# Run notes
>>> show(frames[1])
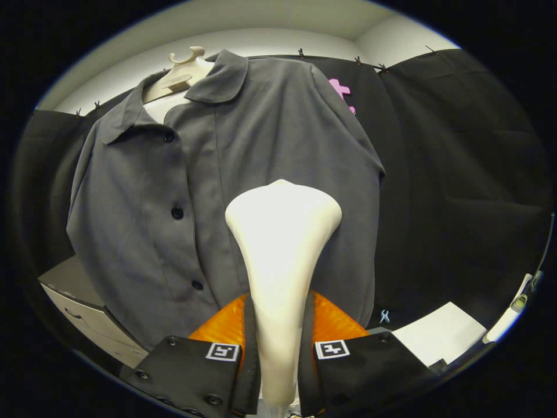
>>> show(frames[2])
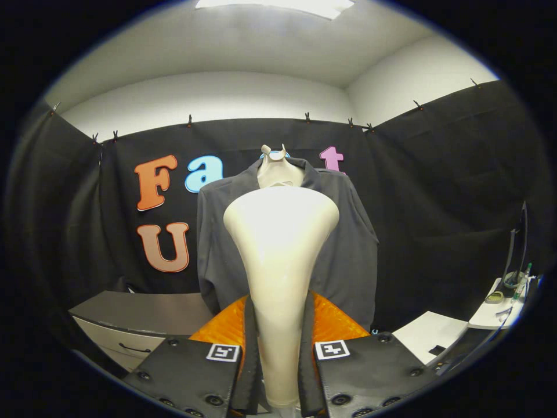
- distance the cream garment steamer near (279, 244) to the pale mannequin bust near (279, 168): 38 centimeters
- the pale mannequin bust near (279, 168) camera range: 49 centimeters
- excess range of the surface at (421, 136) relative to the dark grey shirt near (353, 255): 52 centimeters
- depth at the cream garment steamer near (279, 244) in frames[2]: 13 centimeters
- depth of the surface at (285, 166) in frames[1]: 20 centimeters
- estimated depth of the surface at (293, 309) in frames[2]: 11 centimeters
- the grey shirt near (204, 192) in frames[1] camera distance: 20 centimeters
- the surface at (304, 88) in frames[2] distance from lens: 170 centimeters
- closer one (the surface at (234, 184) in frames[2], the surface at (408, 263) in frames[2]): the surface at (234, 184) in frames[2]
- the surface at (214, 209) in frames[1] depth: 20 centimeters
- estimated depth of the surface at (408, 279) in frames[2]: 105 centimeters
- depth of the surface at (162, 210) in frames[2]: 97 centimeters
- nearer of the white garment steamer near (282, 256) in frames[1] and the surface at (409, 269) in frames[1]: the white garment steamer near (282, 256) in frames[1]
